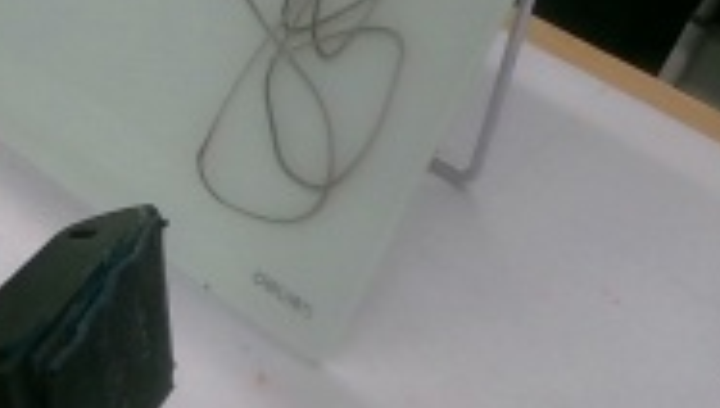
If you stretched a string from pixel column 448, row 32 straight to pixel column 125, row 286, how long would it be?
Approx. 160 millimetres
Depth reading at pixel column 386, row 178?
Approx. 238 millimetres
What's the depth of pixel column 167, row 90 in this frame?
Approx. 266 millimetres
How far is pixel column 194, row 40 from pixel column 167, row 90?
Approx. 18 millimetres
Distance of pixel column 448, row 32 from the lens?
Approx. 228 millimetres
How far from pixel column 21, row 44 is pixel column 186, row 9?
Approx. 68 millimetres
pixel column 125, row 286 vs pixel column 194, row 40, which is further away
Pixel column 194, row 40
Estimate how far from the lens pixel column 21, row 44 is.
Approx. 289 millimetres
